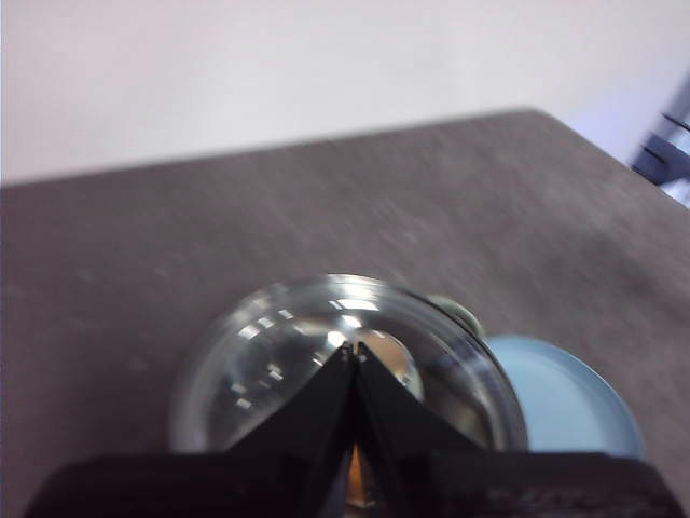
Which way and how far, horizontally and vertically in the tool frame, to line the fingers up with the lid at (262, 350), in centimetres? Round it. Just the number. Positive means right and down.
-7, 13
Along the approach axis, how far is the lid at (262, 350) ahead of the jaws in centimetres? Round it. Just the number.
22
